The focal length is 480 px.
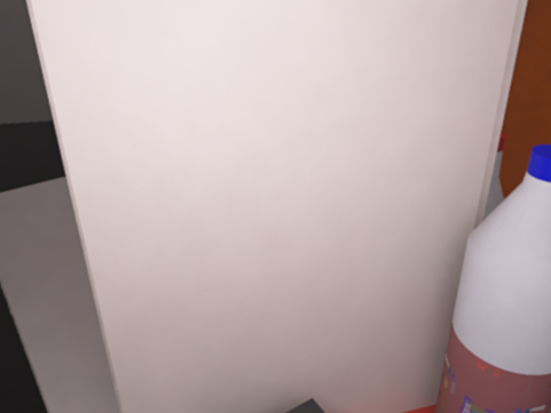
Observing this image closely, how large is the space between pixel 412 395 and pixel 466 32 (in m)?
0.358

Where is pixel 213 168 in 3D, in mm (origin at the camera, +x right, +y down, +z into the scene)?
(-43, -26, 330)

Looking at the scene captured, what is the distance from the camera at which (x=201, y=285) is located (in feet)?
1.217

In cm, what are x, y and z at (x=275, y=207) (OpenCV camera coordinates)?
(0.0, 0.1, 35.7)

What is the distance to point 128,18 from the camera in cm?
27.3

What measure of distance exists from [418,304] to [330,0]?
0.920 ft

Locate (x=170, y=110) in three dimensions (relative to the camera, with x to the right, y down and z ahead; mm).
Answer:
(-67, -61, 303)

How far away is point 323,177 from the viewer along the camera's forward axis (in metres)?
0.356

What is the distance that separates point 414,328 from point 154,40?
34.2 cm

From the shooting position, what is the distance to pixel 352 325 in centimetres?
43.4

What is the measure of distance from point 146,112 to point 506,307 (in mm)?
276

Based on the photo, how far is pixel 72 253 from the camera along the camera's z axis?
78.6 centimetres

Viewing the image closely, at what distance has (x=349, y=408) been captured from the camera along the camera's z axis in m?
0.486

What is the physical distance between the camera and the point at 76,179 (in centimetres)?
30.8

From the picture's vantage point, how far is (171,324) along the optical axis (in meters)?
0.380

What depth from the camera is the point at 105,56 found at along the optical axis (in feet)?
0.916
